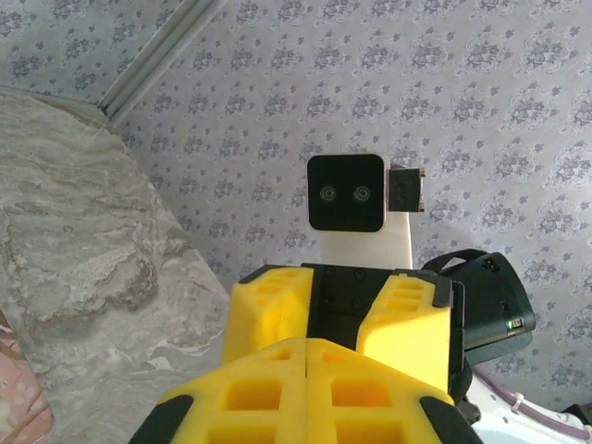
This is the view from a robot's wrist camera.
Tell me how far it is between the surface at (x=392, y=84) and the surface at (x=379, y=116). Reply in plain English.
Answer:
Around 57 mm.
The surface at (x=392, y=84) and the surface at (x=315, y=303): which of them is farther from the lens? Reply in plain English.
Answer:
It's the surface at (x=392, y=84).
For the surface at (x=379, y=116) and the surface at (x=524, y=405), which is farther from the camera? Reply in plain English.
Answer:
The farther one is the surface at (x=379, y=116).
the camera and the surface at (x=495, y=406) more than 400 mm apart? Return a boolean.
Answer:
false
